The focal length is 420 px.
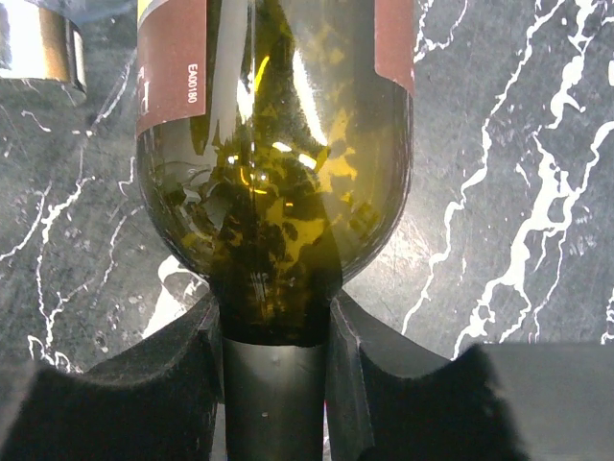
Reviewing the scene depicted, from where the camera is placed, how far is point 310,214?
0.323 feet

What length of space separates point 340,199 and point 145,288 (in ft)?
0.369

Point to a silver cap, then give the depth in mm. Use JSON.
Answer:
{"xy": [18, 43], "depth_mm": 112}

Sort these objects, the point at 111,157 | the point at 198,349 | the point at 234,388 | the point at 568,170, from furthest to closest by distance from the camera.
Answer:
the point at 568,170 > the point at 111,157 > the point at 234,388 > the point at 198,349

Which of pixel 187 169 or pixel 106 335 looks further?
pixel 106 335

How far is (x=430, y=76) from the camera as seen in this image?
18.9 centimetres

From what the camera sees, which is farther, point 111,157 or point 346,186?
point 111,157

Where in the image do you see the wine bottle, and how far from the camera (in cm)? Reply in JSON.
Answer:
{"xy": [272, 192], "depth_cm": 9.5}

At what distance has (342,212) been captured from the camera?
0.333 ft

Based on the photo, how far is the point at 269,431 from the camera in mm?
111

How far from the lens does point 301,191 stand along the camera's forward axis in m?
0.096

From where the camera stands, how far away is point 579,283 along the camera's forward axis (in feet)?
0.659

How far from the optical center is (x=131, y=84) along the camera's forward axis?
17.2cm

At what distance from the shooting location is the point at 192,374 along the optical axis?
77 mm

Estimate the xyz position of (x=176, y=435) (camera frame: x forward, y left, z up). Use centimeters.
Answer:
(6.5, 2.1, -3.3)

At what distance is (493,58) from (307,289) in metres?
0.151

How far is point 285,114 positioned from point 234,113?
1.1 centimetres

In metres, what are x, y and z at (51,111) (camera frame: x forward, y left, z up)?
(0.168, 0.108, 0.050)

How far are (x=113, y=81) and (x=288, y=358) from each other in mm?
138
